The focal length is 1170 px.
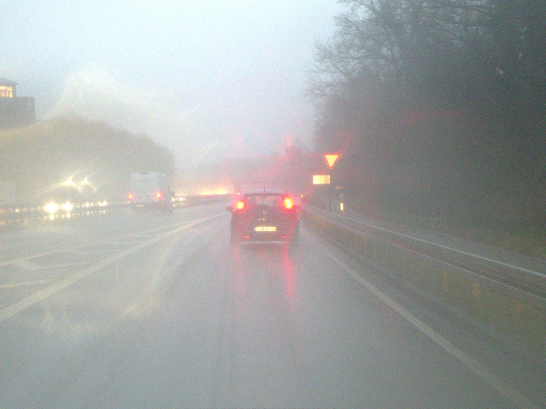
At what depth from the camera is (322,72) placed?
1878 inches

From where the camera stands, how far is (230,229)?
27.1 m

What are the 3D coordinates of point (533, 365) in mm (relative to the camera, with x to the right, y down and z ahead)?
(2218, 1364, 9978)

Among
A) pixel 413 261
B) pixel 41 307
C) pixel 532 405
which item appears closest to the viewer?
pixel 532 405

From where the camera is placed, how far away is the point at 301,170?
48178 mm

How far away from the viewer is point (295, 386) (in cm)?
918

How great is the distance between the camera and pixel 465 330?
41.8 ft

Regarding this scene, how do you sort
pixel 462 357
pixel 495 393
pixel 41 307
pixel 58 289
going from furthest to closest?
1. pixel 58 289
2. pixel 41 307
3. pixel 462 357
4. pixel 495 393

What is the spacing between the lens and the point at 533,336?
36.7ft

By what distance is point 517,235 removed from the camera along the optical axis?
32596 mm

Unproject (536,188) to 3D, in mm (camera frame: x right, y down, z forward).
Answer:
(8870, -521, 39403)

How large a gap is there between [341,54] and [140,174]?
27718 millimetres

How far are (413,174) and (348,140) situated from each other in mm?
2964

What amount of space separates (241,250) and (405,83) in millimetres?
22550

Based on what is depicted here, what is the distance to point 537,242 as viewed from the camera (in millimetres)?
29073

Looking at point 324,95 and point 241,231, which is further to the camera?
point 324,95

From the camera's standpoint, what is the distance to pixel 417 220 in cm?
5003

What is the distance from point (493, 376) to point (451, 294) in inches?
245

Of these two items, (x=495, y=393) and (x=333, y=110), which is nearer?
(x=495, y=393)

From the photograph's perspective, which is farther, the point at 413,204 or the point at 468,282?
the point at 413,204

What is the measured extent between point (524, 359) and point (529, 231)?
21.8 metres

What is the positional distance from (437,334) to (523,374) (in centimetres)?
284

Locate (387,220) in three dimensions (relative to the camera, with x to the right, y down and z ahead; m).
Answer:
(4.70, 0.64, 48.13)
